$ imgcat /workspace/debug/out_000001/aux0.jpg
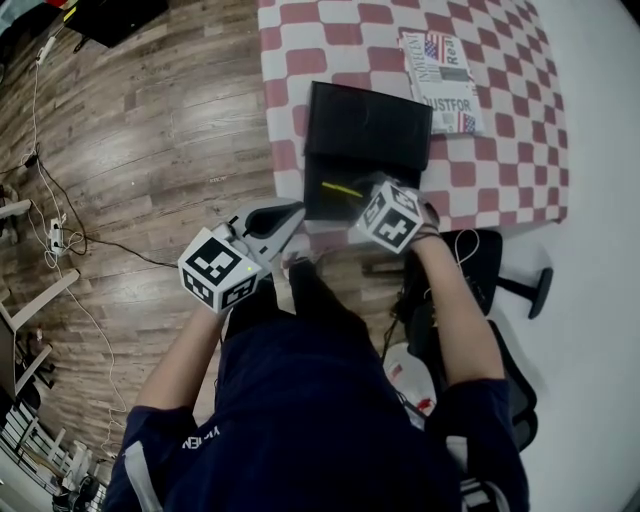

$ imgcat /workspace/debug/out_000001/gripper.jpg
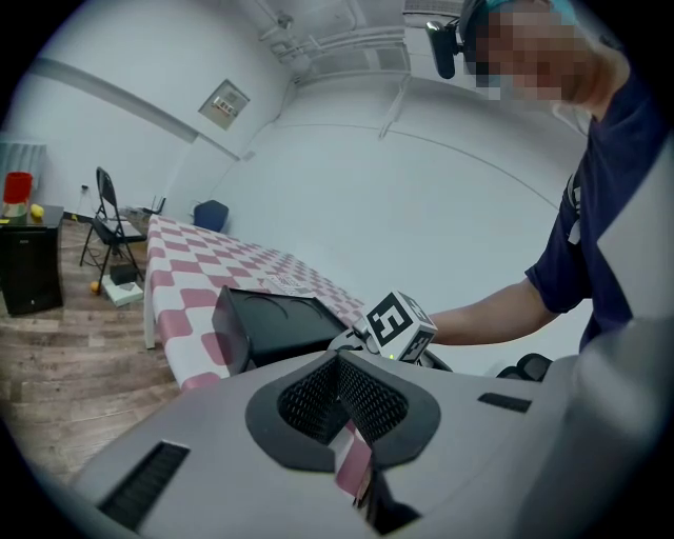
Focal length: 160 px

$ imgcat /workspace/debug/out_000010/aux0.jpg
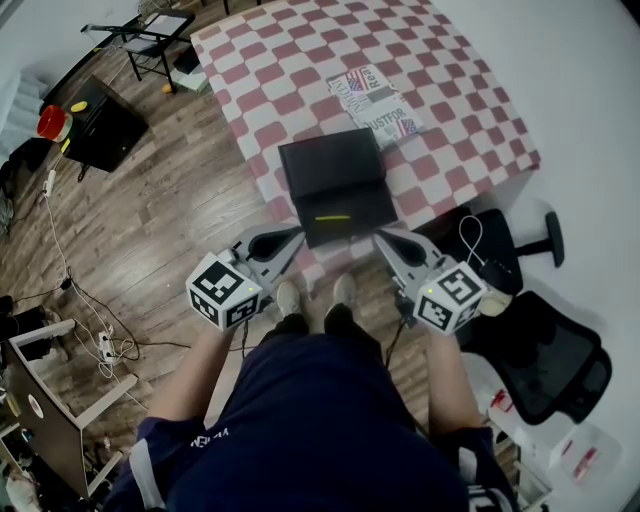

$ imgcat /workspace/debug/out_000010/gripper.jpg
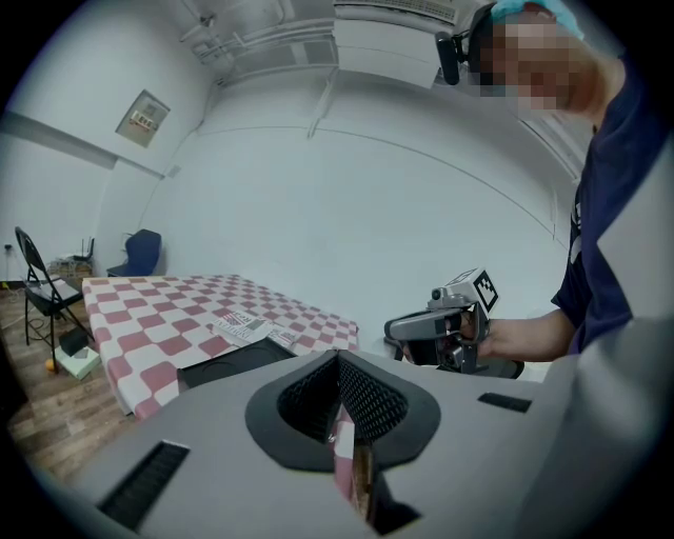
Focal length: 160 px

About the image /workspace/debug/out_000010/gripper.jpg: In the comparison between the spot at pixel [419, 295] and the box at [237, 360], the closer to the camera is the box at [237, 360].
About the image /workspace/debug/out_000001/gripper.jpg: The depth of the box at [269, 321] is 24.0 cm.
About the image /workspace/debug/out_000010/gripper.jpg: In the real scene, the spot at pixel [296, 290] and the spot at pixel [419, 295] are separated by 86.8 cm, point to point.
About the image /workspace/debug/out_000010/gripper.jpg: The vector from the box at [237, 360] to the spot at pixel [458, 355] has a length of 40.5 cm.
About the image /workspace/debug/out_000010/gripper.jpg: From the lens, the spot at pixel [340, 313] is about 107.5 cm away.
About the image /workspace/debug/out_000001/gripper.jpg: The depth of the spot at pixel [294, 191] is 140.5 cm.
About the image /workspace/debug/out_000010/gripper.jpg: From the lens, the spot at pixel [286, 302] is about 97.8 cm away.
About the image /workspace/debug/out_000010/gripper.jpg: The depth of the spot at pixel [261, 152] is 113.9 cm.
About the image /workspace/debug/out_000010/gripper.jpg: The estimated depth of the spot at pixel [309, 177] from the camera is 109.0 cm.
